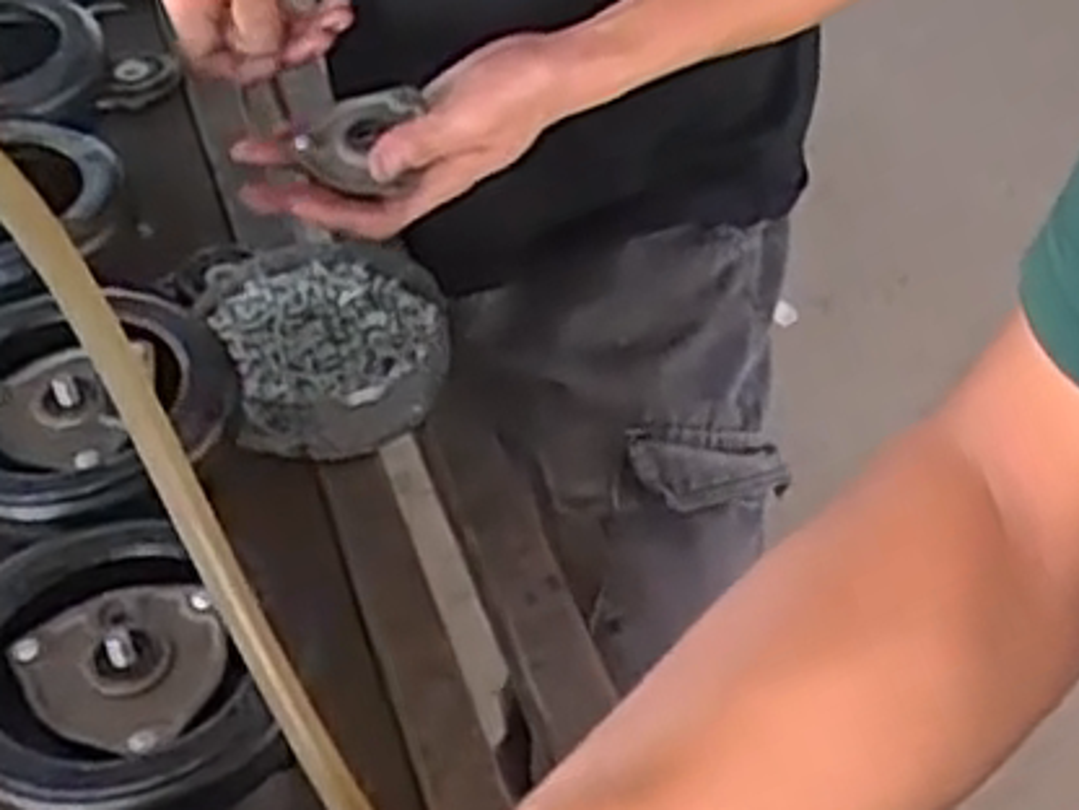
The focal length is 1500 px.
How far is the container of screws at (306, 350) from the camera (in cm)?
83.9
